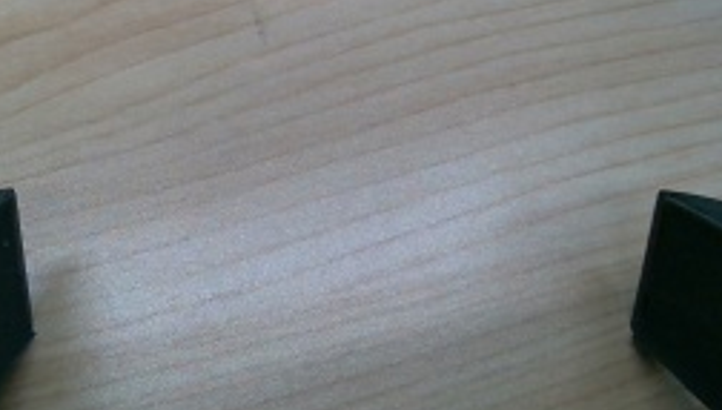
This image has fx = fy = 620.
The point at (666, 130) closer than the point at (67, 253)?
nope
Report the depth value at the point at (439, 308).
It's roughly 0.105 meters from the lens.
camera to the point at (222, 216) distance pls
The point at (222, 216) sits about 0.107 meters away.
Estimate the true distance between the point at (222, 216) and the point at (67, 253).
~0.027 meters
